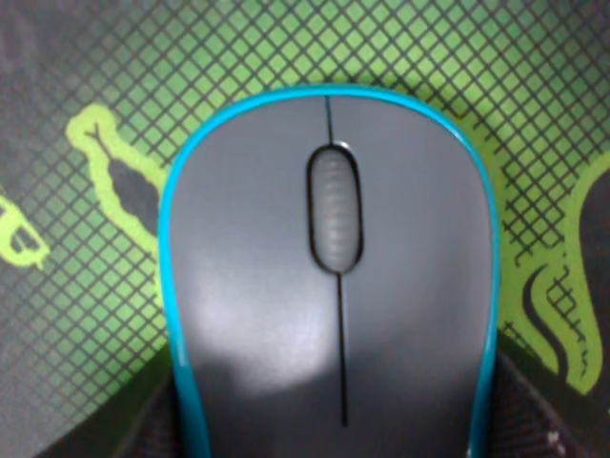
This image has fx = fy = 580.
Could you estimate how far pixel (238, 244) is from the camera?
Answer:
Roughly 0.100 metres
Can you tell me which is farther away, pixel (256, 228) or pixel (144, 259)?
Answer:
Pixel (144, 259)
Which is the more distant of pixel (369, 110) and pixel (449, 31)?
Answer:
Pixel (449, 31)
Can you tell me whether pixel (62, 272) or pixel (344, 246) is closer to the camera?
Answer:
Pixel (344, 246)
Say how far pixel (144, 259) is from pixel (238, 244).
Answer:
Roughly 0.042 metres
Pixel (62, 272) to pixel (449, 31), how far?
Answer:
Roughly 0.102 metres
